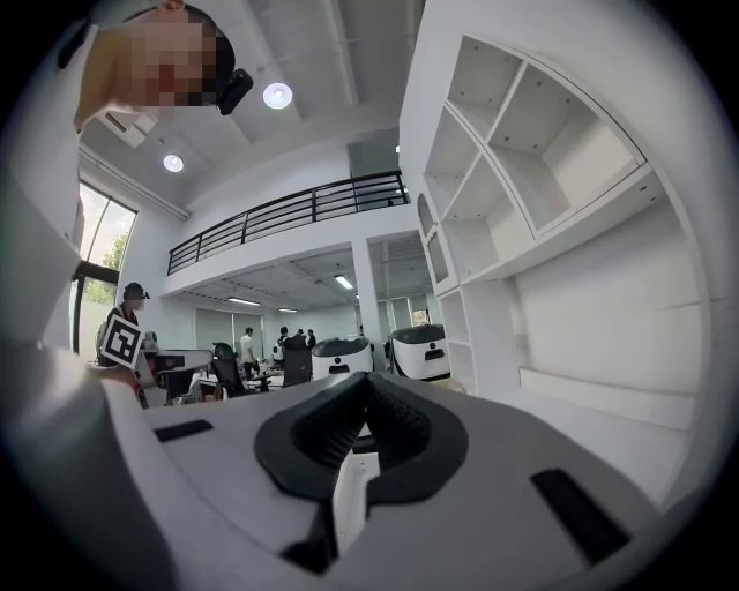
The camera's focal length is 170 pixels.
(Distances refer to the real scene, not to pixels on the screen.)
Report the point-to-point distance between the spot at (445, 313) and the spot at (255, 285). 4.51 metres
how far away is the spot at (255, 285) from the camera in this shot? 3.98 metres
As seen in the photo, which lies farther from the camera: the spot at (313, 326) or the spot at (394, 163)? the spot at (313, 326)
